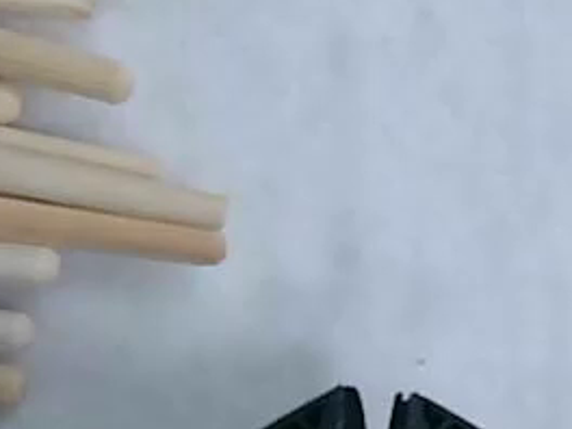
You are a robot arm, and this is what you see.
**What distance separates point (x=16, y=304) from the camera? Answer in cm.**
I'd estimate 15.7 centimeters.

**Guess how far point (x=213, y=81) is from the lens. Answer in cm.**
Maybe 16.4 centimeters.

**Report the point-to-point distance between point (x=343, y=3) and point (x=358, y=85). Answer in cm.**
Close to 1.4 centimeters.

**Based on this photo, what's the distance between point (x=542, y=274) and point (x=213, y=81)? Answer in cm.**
Around 6.4 centimeters.

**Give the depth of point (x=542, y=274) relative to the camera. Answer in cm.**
I'd say 16.7 centimeters.

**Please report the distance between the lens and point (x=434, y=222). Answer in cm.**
Point (x=434, y=222) sits about 16.6 centimeters away.

